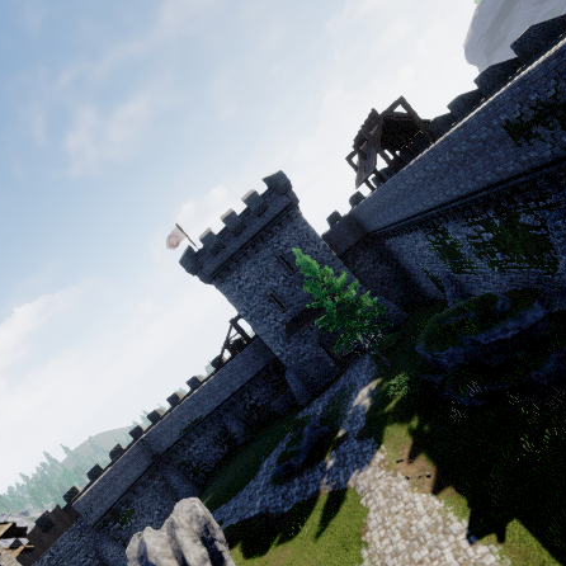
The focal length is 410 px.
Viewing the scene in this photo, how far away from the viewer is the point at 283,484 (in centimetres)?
2411

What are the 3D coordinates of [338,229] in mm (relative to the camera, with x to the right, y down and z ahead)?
(5093, -4879, 38706)

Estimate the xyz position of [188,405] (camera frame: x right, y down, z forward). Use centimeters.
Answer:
(-954, 1242, 3964)

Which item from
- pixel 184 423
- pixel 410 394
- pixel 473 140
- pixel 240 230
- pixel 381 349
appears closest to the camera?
pixel 473 140

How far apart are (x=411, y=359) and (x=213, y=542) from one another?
18159 mm

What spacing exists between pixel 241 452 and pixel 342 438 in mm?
15588

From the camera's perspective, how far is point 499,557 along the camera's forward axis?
1155cm

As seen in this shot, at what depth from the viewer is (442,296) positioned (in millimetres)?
34512

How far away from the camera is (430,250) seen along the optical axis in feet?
95.3

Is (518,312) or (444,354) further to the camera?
(444,354)

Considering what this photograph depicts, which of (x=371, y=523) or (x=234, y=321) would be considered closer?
(x=371, y=523)

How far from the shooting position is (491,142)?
1476 cm

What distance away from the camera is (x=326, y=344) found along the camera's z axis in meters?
44.6

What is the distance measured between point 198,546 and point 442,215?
19896 millimetres

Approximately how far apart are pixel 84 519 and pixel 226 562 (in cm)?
2853

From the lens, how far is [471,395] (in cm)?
1760

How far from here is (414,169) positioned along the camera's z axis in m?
21.1

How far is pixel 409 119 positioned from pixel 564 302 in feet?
44.5

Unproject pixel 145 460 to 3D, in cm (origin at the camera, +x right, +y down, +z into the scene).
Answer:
(-1388, 1790, 3904)

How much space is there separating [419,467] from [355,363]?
1780 centimetres

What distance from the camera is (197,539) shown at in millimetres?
13337

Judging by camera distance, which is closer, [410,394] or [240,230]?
[410,394]

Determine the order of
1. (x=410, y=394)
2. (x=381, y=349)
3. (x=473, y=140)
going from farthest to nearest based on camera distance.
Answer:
1. (x=381, y=349)
2. (x=410, y=394)
3. (x=473, y=140)
